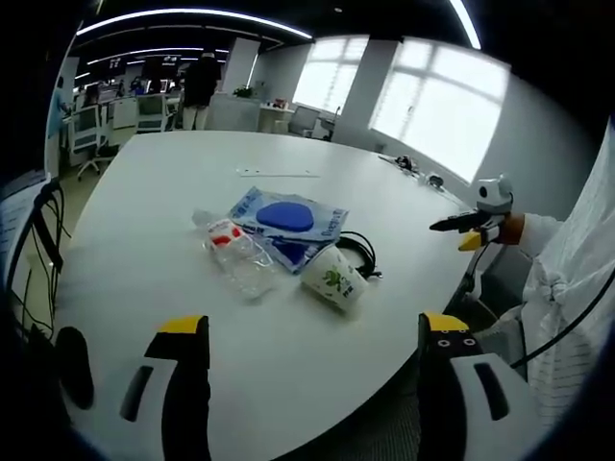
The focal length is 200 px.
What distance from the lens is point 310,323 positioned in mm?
251

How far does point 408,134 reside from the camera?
229.8 centimetres

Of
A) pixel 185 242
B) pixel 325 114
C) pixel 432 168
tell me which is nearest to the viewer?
pixel 185 242

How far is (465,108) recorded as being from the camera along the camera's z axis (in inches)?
62.22

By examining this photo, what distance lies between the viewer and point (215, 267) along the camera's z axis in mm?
276

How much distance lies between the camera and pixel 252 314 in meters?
0.236

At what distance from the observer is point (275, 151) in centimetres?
81.7

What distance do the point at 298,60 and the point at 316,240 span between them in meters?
5.324

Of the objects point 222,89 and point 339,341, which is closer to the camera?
point 339,341

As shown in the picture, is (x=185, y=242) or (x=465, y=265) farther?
(x=465, y=265)

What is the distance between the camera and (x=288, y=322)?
0.244 metres

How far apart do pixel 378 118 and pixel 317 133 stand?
1.102m

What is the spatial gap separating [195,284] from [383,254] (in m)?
0.378

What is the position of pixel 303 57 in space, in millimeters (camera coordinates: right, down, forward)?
(-242, -4074, 3531)

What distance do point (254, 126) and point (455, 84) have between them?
246.5 cm

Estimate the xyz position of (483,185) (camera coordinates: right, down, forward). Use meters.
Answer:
(0.335, -0.084, 0.287)

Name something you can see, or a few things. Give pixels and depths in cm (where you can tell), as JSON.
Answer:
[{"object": "blue packet", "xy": [288, 216], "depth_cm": 36.2}, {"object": "white table", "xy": [144, 192], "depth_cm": 34.8}, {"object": "clear plastic bottle", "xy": [237, 254]}, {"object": "black coiled cable", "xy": [362, 252]}, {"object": "paper cup", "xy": [332, 279], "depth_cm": 26.3}]

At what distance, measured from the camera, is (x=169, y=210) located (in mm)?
334
